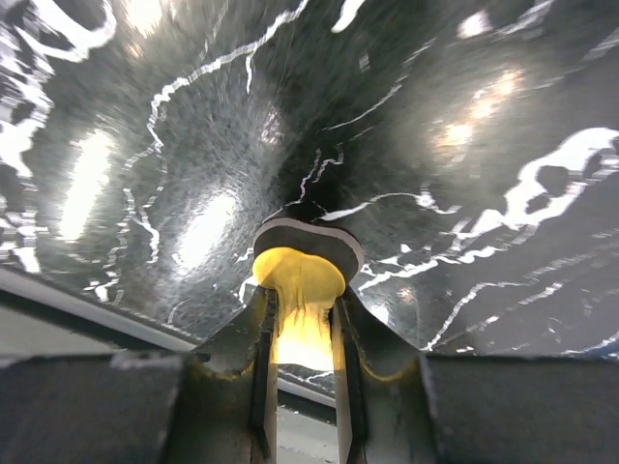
measured depth of the yellow eraser at (301, 280) (cm): 12.1
the surface at (510, 338) or the surface at (43, 121) farther away: surface at (510, 338)
measured depth of the surface at (63, 400) (cm): 3.2
farther of the surface at (136, 295) and the surface at (457, 195): surface at (136, 295)
d(the yellow eraser at (301, 280), the surface at (136, 295)) (cm): 11.3
